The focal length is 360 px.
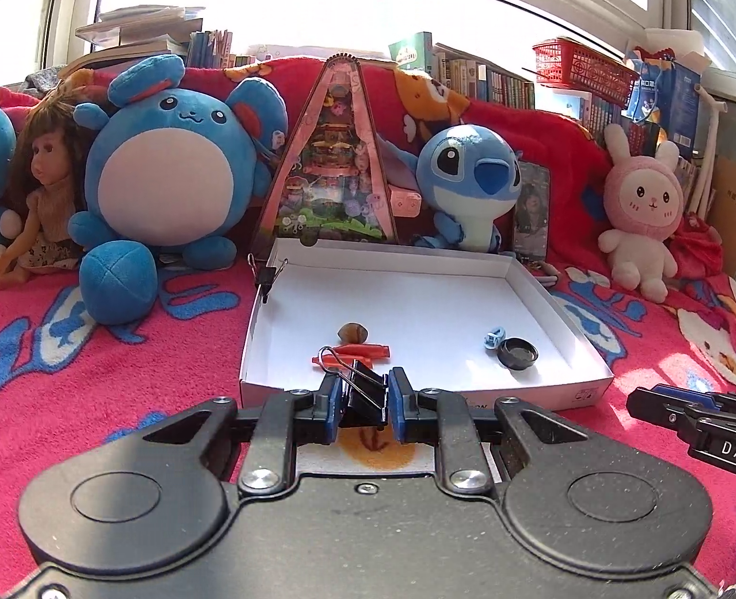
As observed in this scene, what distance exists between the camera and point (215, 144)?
0.313 meters

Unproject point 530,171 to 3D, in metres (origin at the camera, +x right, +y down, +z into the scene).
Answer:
(0.260, -0.202, 0.499)

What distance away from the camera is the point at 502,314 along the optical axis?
373 millimetres

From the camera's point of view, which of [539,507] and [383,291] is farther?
[383,291]

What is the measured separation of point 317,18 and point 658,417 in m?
0.776

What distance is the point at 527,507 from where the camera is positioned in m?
0.049

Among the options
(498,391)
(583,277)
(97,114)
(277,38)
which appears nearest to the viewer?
(498,391)

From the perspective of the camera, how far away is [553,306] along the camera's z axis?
349mm

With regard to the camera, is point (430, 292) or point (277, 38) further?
point (277, 38)

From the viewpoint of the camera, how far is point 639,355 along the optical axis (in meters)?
0.339

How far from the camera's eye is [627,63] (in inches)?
21.16

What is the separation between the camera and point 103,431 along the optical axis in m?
0.176

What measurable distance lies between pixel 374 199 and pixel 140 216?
0.837 ft

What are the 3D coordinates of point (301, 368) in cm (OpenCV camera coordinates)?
(-5.0, 5.2, 26.3)

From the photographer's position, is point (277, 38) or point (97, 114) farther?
point (277, 38)

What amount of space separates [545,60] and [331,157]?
504 millimetres

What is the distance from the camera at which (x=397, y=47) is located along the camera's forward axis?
53.3cm

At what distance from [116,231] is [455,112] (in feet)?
1.524

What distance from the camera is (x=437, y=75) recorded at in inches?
19.00

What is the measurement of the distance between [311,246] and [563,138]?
44.4 cm

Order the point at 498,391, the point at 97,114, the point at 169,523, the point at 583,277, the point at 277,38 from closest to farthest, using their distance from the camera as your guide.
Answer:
the point at 169,523 → the point at 498,391 → the point at 97,114 → the point at 583,277 → the point at 277,38

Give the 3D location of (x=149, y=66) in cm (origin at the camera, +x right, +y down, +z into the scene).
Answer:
(-21.4, -22.6, 24.2)

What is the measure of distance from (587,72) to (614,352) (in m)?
0.505
